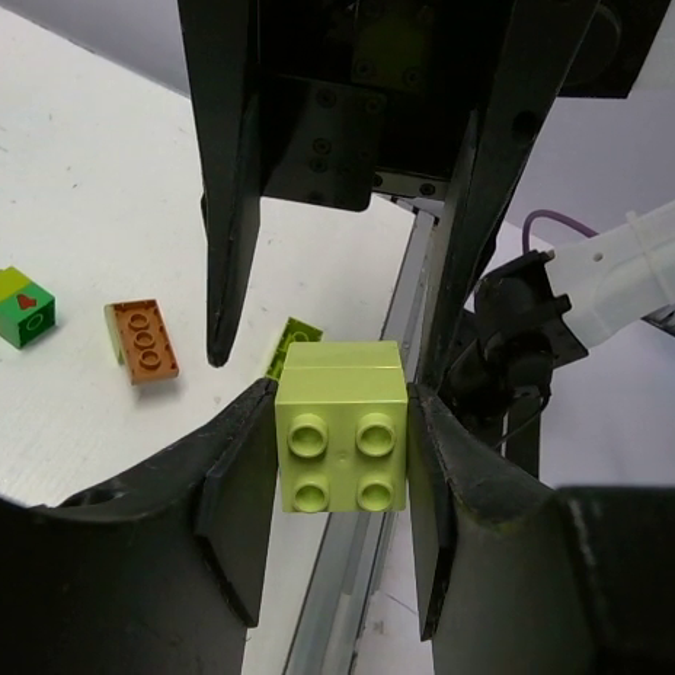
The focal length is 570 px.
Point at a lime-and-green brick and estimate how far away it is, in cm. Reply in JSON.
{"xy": [341, 399], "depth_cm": 13.4}
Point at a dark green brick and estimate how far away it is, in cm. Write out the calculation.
Pixel: (24, 319)
Edges: (12, 296), (39, 335)
Apparent size = √((39 - 12)² + (335 - 296)²) = 47 px
Physical size ≈ 3.3 cm
Distance from the camera = focal length · physical size / apparent size = 570 · 3.3 / 47 = 40.0 cm
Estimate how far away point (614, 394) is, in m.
0.61
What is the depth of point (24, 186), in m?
0.47
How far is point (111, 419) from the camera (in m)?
0.39
